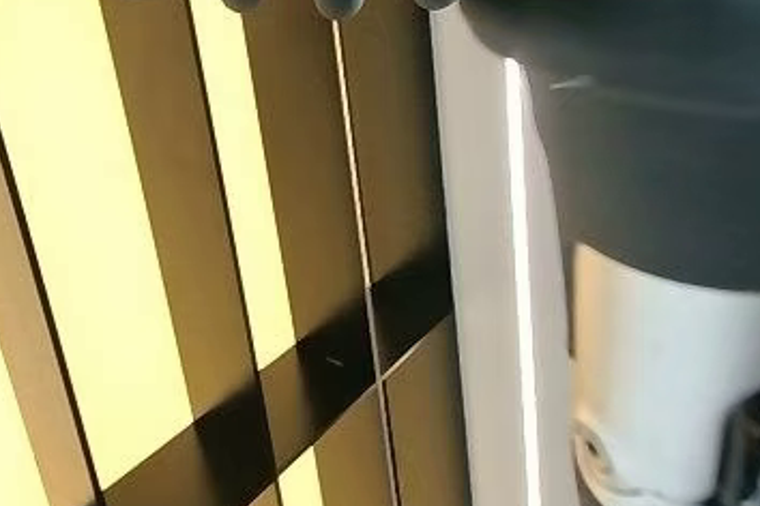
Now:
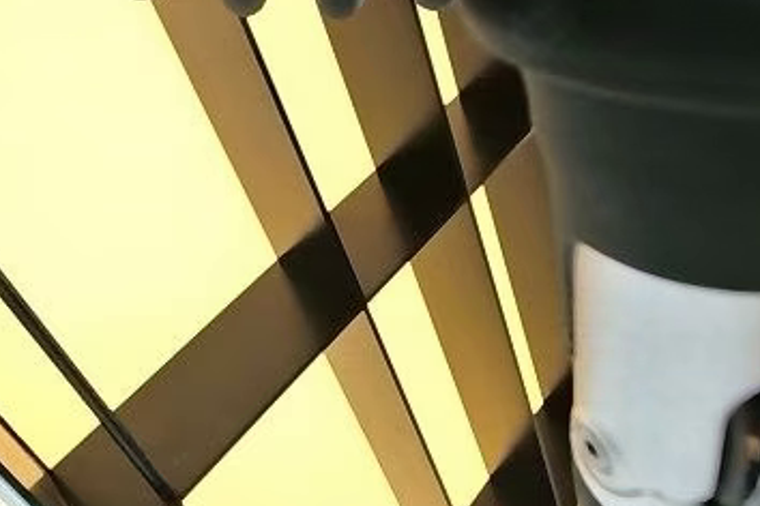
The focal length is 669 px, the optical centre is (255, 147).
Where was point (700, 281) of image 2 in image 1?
on the gripper
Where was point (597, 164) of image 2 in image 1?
on the gripper
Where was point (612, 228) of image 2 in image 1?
on the gripper
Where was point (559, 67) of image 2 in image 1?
on the gripper
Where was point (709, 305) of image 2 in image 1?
on the gripper
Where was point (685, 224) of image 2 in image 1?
on the gripper
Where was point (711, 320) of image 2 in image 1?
on the gripper
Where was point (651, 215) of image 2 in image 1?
on the gripper
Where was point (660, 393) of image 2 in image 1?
on the gripper
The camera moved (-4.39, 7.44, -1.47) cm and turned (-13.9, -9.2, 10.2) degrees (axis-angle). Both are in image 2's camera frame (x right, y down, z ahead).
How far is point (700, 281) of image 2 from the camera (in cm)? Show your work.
In image 1: it moves with the camera, so can't triangulate
Estimated depth ~ 7.1 cm
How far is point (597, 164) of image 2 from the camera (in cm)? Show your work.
In image 1: it moves with the camera, so can't triangulate
Estimated depth ~ 6.8 cm
